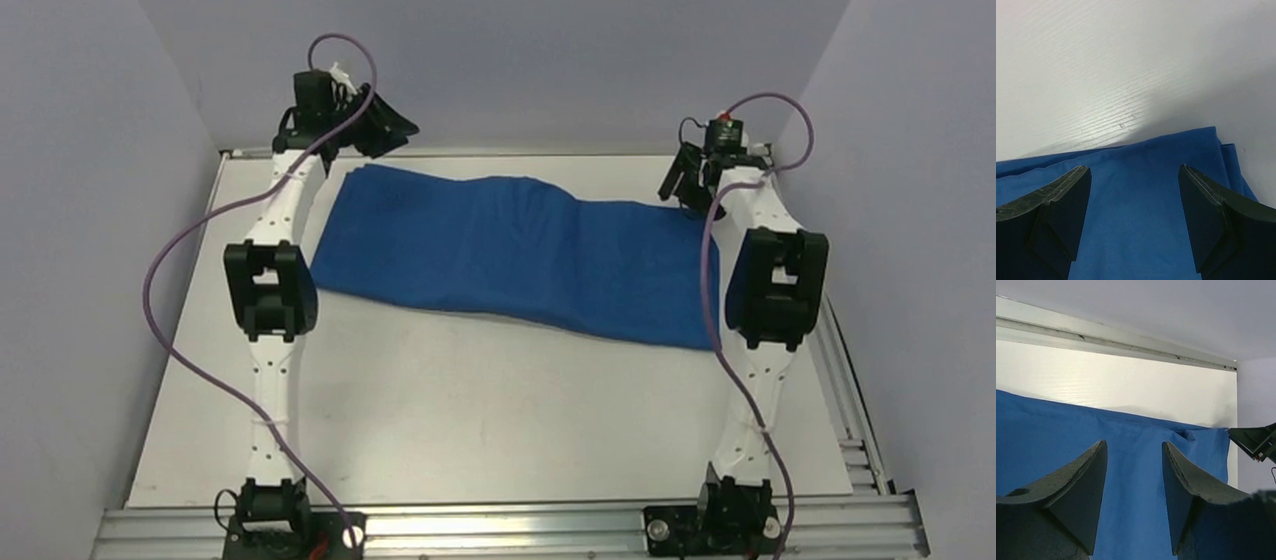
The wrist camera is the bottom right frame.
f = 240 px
[request] Which of the metal strip located at (1089, 331) and the cloth located at (1040, 445) is closer to the fingertips of the robot arm?
[reply] The cloth
